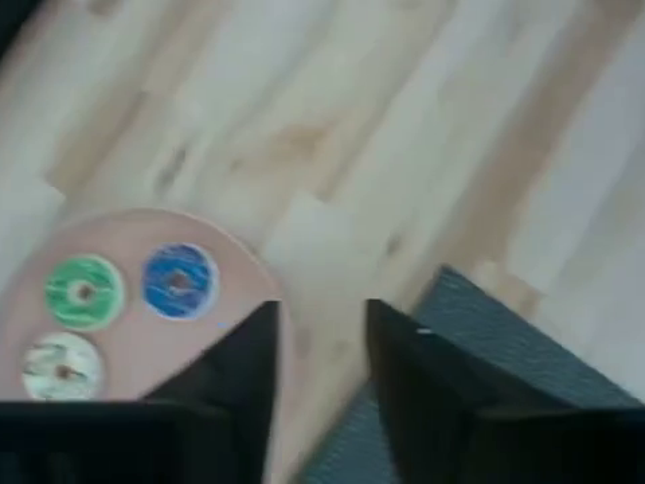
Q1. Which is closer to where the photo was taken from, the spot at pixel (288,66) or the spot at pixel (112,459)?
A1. the spot at pixel (112,459)

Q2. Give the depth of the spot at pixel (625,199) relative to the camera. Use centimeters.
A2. about 31.1 cm

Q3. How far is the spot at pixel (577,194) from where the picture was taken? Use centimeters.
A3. about 30.9 cm

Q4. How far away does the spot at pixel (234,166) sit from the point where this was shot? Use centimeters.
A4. about 29.4 cm

